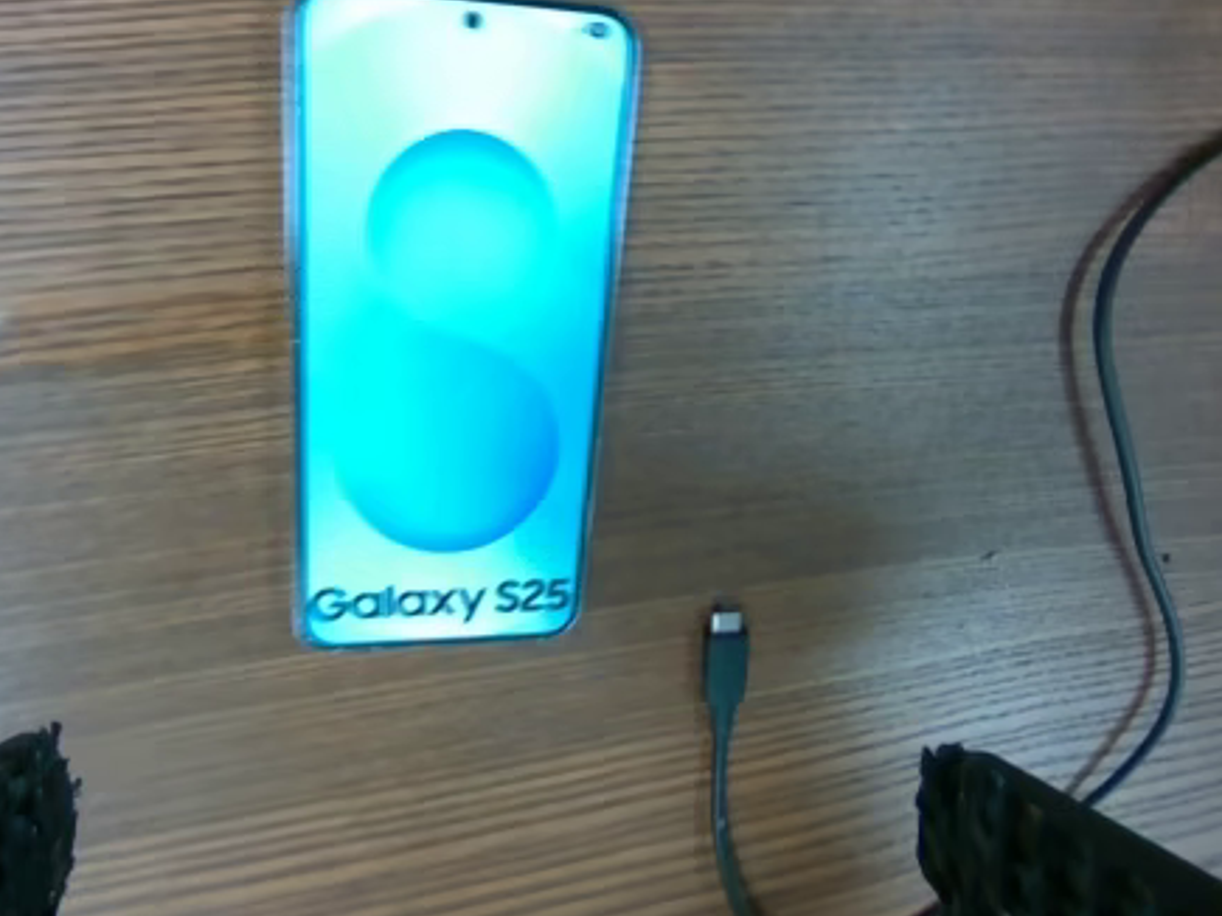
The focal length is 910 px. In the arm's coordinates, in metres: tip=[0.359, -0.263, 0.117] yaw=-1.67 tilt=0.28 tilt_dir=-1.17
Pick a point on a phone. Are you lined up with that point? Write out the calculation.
Phone: pixel (462, 110)
Going straight down, the gripper lands at: (382, 452)
Error right in the picture ≈ 0.019 m
Error up in the picture ≈ 0.072 m
Picture right, in the arm's axes = (cos(yaw), sin(yaw)) = (cos(-1.67), sin(-1.67)) = (-0.099, -0.995)
Picture up, in the arm's axes = (-sin(yaw), cos(yaw)) = (0.995, -0.099)
Move = error right × picture right + error up × picture up = 0.019 × (-0.099, -0.995) + 0.072 × (0.995, -0.099) = (0.070, -0.026) m
New position = tip + move = (0.359, -0.263) + (0.070, -0.026) = (0.429, -0.289) m
Length of the move = √(0.070² + (-0.026)²) = 0.075 m
Lined up (within 0.02 m)? 0.075 ≥ 0.02, so no
